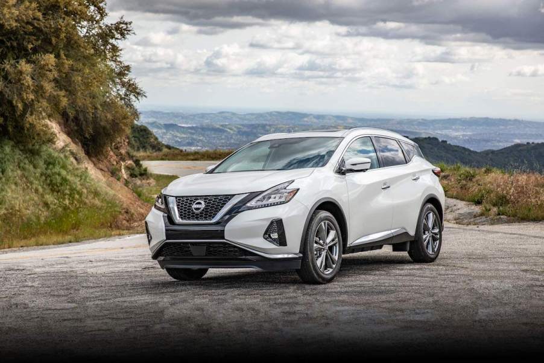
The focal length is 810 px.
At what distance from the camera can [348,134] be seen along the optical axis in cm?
1040

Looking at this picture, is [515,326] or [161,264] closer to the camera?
[515,326]

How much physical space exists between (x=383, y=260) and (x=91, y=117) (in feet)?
73.9

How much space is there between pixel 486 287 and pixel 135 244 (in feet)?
39.1

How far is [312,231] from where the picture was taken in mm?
8859

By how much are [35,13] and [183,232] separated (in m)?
18.0

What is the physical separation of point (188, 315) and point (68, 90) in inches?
852

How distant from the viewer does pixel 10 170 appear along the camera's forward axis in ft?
84.5

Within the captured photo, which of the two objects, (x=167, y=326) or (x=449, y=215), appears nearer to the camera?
(x=167, y=326)

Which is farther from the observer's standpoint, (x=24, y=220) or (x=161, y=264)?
(x=24, y=220)

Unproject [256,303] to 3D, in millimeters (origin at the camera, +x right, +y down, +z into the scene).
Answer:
(-162, 1232, 8156)

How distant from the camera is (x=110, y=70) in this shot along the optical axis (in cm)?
3328

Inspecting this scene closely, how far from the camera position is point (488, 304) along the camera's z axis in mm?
7973

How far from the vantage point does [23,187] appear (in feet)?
85.0

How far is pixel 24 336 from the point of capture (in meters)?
7.04

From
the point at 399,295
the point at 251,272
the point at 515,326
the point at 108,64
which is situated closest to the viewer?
the point at 515,326

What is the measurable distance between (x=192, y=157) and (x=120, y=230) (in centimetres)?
4816

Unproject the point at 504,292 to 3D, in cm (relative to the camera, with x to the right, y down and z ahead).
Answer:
(251, 119, 870)

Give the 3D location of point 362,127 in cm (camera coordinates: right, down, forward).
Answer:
(125, -75, 1112)

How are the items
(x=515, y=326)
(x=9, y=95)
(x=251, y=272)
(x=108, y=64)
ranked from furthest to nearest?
1. (x=108, y=64)
2. (x=9, y=95)
3. (x=251, y=272)
4. (x=515, y=326)

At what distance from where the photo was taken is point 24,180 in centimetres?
2612

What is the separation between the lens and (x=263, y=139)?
10711mm

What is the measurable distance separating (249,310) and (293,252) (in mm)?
1107
